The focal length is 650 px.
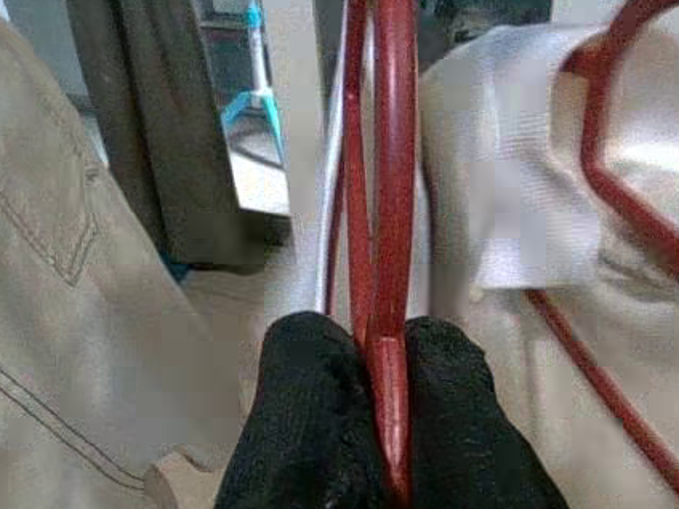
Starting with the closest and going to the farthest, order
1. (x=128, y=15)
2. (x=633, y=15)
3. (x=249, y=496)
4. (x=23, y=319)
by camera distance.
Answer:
(x=249, y=496), (x=633, y=15), (x=23, y=319), (x=128, y=15)

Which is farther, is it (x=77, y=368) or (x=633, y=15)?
(x=77, y=368)

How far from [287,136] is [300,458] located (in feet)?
2.343

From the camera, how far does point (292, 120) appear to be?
74.5cm

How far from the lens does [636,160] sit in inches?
6.94

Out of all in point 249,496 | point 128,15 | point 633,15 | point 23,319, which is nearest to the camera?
point 249,496

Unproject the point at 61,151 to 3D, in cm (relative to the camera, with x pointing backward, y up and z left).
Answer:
(-35.9, 5.8, 15.5)

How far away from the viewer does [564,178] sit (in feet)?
0.564

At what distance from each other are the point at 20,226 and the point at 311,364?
0.282 meters

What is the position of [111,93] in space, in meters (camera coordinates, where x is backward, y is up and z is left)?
(-1.126, 0.279, 0.397)

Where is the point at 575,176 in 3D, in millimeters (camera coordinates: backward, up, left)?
(-171, 20, -61)

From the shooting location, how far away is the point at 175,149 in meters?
1.168

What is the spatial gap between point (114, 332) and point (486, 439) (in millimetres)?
338

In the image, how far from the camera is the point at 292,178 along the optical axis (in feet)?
2.572

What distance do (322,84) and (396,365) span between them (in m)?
0.678

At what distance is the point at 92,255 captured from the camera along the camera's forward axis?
368 millimetres

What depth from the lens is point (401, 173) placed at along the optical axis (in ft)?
0.242

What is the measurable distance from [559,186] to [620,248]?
0.023m

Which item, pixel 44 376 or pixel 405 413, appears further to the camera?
pixel 44 376

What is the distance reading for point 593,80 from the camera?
0.159 m

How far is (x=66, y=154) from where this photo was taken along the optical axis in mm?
365
